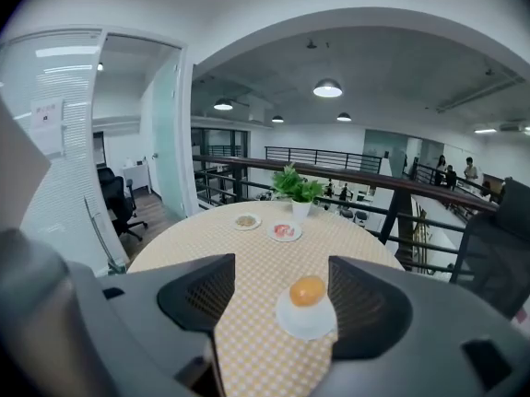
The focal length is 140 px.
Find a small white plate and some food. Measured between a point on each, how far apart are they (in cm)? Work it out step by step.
Small white plate: at (285, 231), depth ≈ 59.0 cm
Food: at (307, 290), depth ≈ 28.6 cm
Difference in the image plane ≈ 7.0 cm
Depth difference = 59.0 − 28.6 = 30.4 cm
Total distance = √(difference in the image plane² + depth difference²) = √(7.0² + 30.4²) = 31.2 cm
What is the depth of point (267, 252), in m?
0.474
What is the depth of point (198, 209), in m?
1.750
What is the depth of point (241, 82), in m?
3.964
